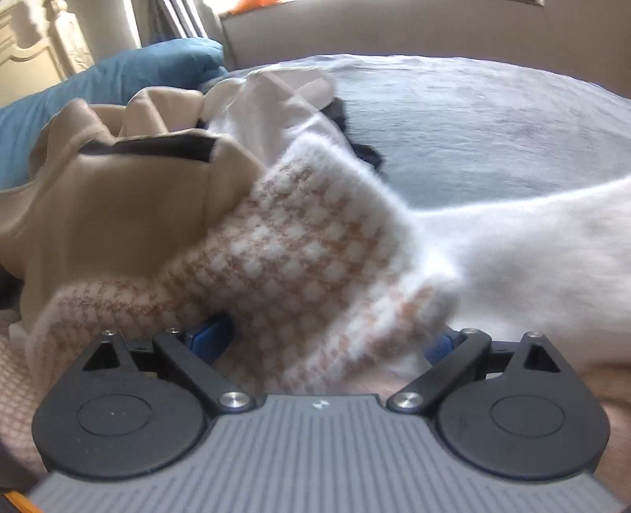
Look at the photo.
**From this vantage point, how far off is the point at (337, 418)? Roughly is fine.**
Approximately 5 cm.

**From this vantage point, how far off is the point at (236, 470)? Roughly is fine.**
Approximately 4 cm.

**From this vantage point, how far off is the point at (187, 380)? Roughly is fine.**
Approximately 6 cm.

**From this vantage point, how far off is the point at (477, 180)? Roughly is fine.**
Approximately 23 cm.

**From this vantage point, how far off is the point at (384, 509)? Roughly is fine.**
Approximately 3 cm.

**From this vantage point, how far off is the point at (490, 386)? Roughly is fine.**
Approximately 6 cm.

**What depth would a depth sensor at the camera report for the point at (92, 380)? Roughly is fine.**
Approximately 5 cm.

